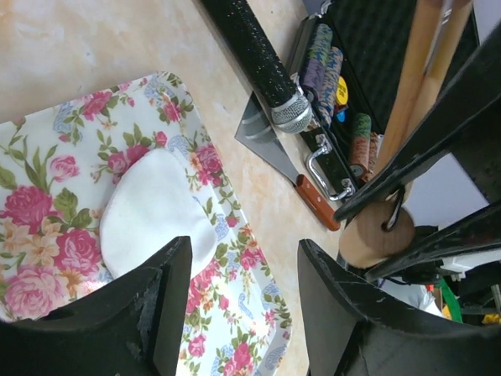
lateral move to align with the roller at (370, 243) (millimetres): right by 67
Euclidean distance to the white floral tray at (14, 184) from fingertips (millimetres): 144
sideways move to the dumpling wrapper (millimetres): left by 67
